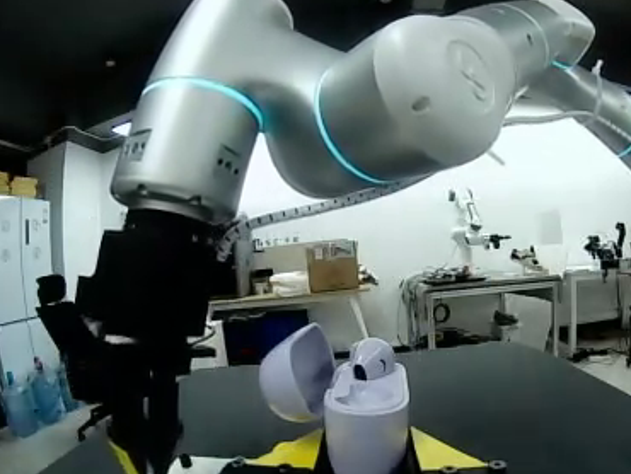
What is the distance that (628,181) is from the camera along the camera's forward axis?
273.8 cm

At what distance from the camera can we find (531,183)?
2.919 metres

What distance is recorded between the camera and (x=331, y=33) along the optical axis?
2.935 meters

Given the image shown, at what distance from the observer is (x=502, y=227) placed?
9.550 ft

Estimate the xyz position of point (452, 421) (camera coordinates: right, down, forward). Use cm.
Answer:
(14.5, 19.8, 33.0)

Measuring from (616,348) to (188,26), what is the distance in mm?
3551

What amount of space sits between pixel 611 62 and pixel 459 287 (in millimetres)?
3118

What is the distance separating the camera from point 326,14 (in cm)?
278.5

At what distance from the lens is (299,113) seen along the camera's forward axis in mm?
228

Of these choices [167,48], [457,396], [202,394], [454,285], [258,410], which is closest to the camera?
[167,48]

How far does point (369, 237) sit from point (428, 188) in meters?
0.692

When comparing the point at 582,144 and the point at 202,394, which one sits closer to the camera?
the point at 202,394

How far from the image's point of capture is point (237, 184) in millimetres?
238

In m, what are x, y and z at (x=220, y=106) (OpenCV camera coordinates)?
(-0.062, -0.084, 0.216)

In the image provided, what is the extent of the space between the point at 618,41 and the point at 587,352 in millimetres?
3195

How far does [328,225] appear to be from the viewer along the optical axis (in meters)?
3.149

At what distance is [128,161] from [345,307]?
9.586 ft

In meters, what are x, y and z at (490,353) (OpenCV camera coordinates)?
(0.304, 0.200, 0.551)

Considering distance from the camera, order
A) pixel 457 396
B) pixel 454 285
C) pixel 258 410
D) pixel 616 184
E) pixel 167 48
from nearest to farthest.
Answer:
1. pixel 167 48
2. pixel 457 396
3. pixel 258 410
4. pixel 454 285
5. pixel 616 184

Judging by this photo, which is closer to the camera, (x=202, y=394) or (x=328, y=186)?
(x=328, y=186)

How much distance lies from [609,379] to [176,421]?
273.2 cm

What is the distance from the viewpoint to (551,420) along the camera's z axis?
28.1cm
